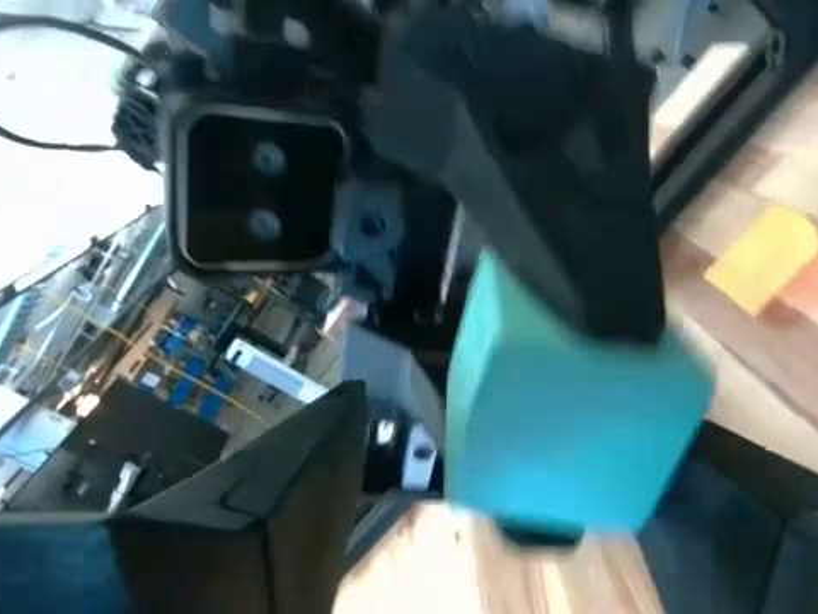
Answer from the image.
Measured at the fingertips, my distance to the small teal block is 4.4 cm.
